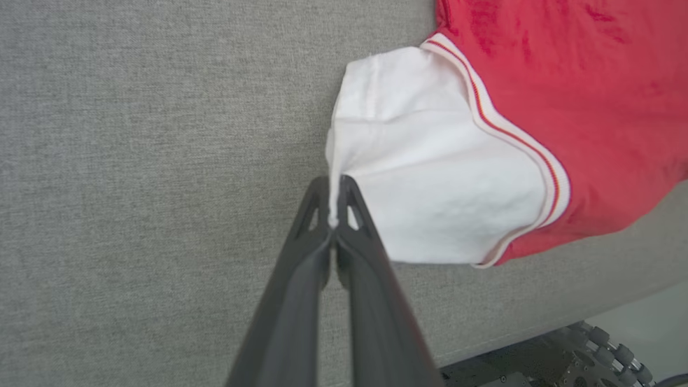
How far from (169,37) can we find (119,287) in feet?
0.392

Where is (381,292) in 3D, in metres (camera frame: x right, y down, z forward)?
(0.007, 0.019, 0.069)

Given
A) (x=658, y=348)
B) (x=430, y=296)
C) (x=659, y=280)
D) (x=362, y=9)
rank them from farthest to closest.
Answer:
(x=658, y=348)
(x=659, y=280)
(x=430, y=296)
(x=362, y=9)

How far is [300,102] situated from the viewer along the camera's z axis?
174mm

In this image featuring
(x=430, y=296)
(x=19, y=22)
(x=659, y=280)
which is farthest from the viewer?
(x=659, y=280)

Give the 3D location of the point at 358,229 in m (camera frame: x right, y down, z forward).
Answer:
(0.004, 0.009, 0.087)

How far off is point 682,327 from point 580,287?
77.9 cm

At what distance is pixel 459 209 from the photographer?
155 mm

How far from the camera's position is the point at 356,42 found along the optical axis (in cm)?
18.4

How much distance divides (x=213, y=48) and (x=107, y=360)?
6.09 inches

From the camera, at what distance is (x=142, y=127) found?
14.9 centimetres

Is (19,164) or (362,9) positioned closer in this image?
(19,164)

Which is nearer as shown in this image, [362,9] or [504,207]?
[504,207]

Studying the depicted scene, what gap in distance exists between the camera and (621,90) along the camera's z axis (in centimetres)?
24.7

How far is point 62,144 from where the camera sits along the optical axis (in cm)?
13.9

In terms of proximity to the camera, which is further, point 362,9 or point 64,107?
point 362,9

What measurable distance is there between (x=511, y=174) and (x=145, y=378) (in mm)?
193

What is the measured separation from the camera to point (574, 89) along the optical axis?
23.2cm

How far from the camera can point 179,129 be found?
0.507ft

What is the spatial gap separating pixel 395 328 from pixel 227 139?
0.421 feet

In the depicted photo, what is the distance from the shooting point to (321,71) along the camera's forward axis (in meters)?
0.177

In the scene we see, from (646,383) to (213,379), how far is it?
553 millimetres

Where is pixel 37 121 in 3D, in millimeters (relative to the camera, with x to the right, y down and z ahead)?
(-135, -31, 135)
